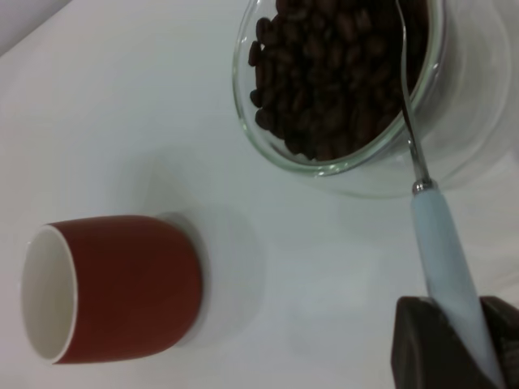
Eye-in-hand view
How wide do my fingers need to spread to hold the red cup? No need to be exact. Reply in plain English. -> Just about 0.11m.
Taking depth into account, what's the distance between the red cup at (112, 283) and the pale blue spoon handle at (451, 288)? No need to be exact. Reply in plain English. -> That's roughly 0.20m.
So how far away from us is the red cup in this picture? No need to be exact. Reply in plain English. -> That's 0.28m.
